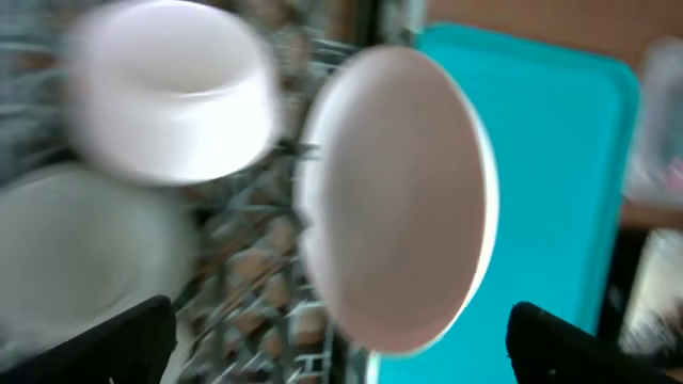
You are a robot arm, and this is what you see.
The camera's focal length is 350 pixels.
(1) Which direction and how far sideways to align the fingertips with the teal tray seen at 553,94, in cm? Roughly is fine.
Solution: 23 cm right
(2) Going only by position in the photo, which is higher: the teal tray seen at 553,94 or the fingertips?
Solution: the teal tray seen at 553,94
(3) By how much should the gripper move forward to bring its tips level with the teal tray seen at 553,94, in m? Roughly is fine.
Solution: 0.32 m
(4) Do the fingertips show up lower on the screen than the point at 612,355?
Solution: no
